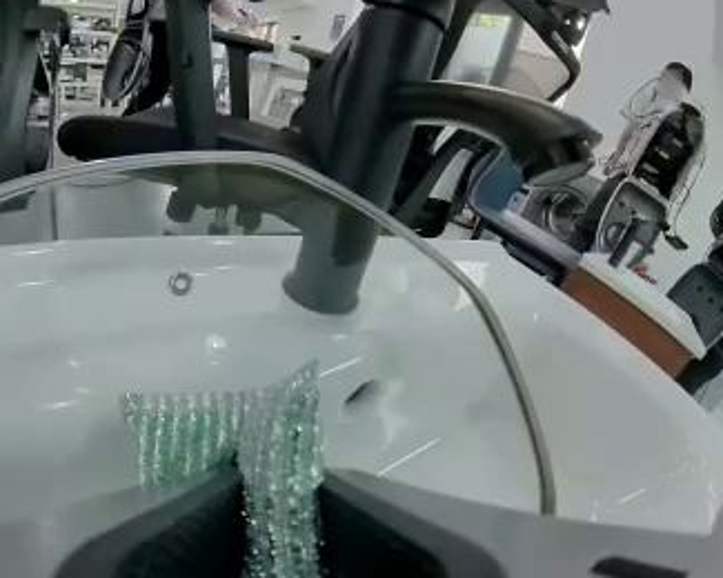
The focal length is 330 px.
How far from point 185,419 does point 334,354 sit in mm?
89

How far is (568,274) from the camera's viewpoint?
0.95 meters

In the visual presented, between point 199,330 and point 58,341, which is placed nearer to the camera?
point 58,341

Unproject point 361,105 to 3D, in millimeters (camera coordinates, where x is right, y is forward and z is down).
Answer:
(3, 147, -84)

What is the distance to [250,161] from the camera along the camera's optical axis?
0.13 metres

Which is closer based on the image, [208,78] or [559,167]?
[559,167]

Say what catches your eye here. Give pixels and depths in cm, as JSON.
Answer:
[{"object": "green scouring cloth", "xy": [279, 521], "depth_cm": 8.0}]

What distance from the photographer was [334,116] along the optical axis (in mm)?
158

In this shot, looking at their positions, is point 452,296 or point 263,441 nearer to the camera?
point 263,441

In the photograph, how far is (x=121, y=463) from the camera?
9.8 cm

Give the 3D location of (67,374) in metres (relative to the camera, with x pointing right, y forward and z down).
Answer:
(-0.108, 0.091, 0.032)

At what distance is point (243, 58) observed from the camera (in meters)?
0.78

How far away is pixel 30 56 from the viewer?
0.794 feet

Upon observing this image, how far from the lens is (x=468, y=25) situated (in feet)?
1.99

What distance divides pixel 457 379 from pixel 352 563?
212 mm

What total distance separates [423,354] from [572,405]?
0.21 m

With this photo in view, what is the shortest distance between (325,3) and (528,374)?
6.32m

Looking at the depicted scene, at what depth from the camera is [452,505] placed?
72mm
